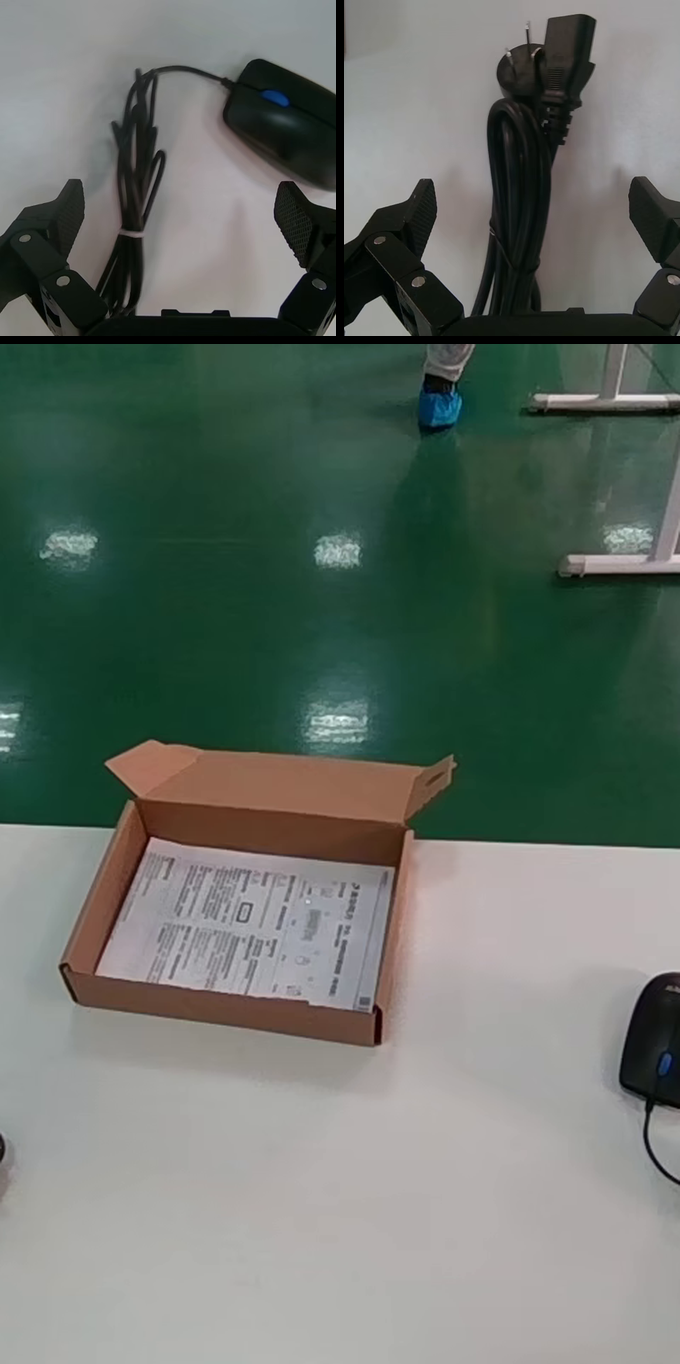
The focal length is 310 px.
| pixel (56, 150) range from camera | 17.8 centimetres |
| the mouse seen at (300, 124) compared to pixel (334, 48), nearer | the mouse seen at (300, 124) |
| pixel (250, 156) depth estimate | 21.2 centimetres |
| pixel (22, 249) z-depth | 9.1 centimetres |
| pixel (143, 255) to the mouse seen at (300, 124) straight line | 12.7 centimetres |
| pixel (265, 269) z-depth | 20.7 centimetres |
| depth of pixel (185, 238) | 19.4 centimetres |
